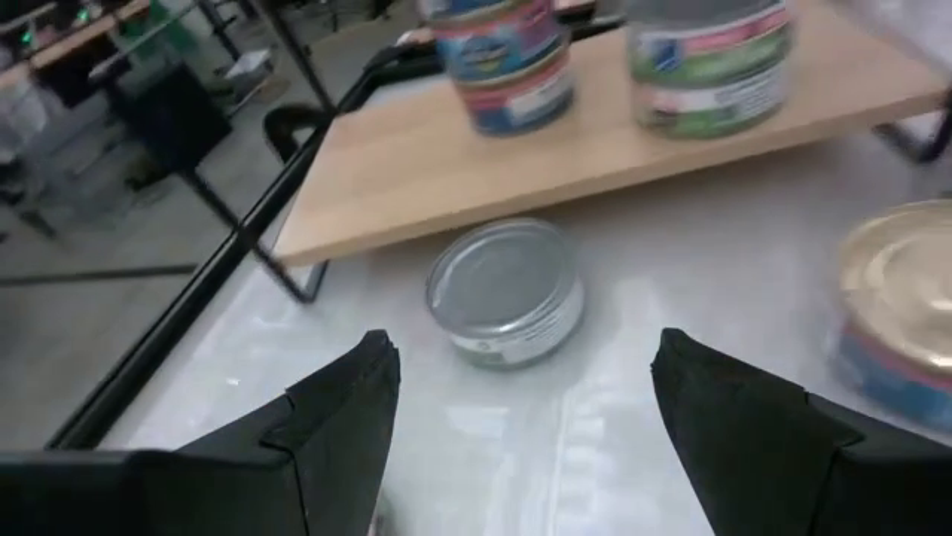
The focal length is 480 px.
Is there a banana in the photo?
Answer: No, there isn't.
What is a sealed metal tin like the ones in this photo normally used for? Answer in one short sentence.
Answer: It is used to store and preserve food.
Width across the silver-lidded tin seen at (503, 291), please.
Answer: 8.0 centimeters
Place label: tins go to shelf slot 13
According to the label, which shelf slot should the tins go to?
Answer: Slot 13
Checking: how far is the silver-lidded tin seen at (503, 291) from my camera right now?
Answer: Somewhere near 26.0 centimeters.
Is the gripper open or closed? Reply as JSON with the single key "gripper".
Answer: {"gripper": "open"}
